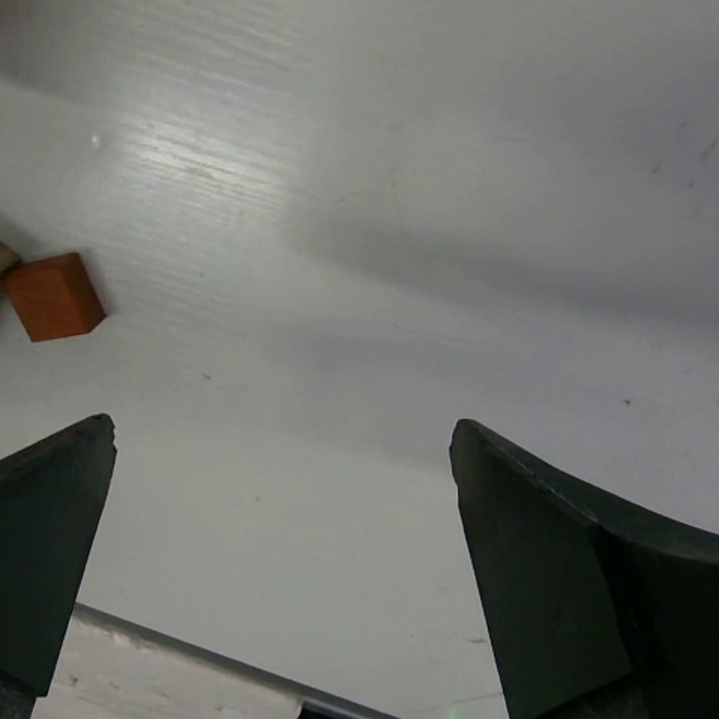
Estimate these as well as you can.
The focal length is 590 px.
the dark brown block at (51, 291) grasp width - 33 millimetres
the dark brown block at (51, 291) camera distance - 227 millimetres
